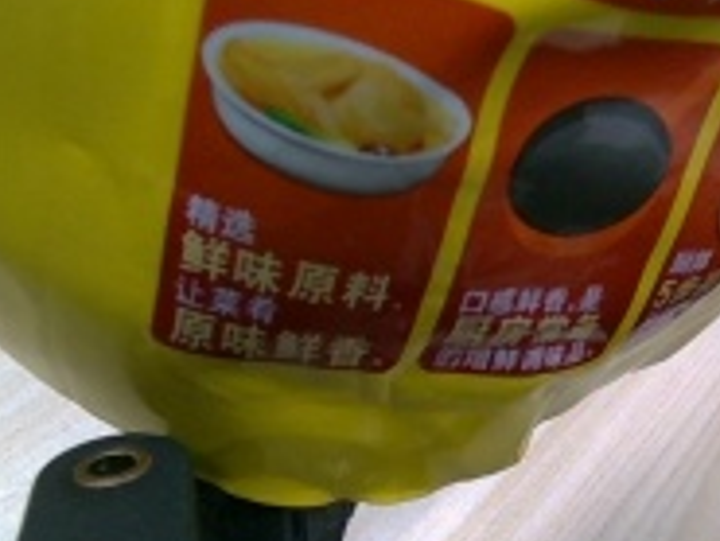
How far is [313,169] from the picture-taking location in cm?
6.1

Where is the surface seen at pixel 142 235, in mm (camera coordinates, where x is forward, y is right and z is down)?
(67, -16, -2)

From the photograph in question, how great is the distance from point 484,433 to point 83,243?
40mm

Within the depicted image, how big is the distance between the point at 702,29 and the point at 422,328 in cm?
3.2

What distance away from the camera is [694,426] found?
0.604 ft

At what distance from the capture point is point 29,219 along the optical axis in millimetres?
69

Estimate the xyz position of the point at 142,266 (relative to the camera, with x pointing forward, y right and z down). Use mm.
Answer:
(68, -16, 0)

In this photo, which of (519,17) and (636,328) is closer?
(519,17)

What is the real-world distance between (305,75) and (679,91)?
0.088 ft

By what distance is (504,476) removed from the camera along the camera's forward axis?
6.88 inches

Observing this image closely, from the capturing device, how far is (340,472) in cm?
8.1

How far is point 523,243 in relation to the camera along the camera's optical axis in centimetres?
6.6

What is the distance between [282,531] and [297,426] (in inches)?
0.51

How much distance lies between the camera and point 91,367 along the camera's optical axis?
0.08 m

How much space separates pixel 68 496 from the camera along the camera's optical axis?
7.4 centimetres

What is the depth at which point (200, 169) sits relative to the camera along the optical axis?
0.204 feet

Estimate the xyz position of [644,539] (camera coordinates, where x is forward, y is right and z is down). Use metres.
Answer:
(0.165, 0.059, 0.056)
